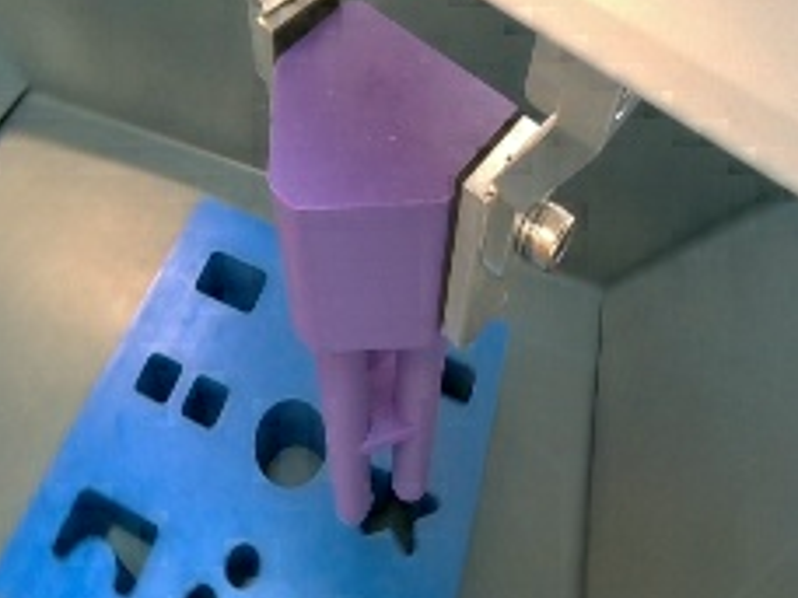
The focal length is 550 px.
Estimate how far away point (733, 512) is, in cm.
27.9
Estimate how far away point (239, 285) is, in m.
0.383
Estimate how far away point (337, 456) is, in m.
0.192
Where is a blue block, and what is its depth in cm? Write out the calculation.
Location: (176, 543)
Opposite edges: (94, 393), (457, 589)
Span in the image = √((457 − 94)² + (589 − 393)²) = 413 px
Real span ≈ 22.4 cm
Depth = focal length × real span ÷ span in the image = 550 × 22.4 ÷ 413 = 29.8 cm
